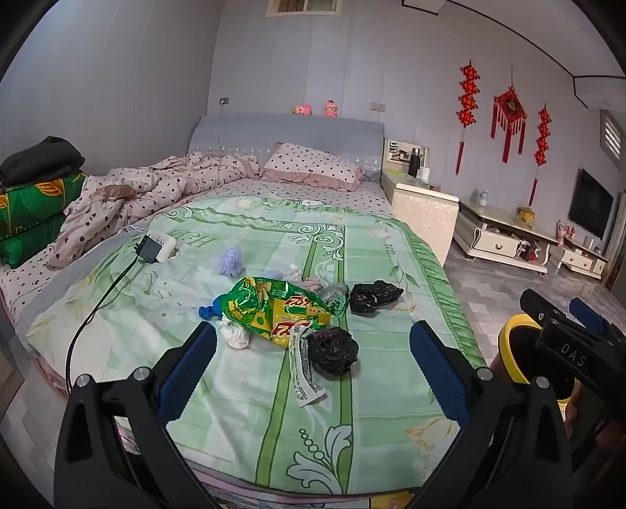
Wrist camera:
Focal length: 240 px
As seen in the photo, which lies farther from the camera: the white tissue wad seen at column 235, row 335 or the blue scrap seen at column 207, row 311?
The blue scrap.
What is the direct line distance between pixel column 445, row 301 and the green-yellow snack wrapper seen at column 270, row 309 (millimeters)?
394 mm.
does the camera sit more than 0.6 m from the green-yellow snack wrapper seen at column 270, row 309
No.
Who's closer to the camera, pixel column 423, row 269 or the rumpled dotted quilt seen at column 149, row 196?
Pixel column 423, row 269.
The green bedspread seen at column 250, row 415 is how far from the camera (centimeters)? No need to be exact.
23 cm.
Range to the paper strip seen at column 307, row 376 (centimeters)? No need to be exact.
29 cm.
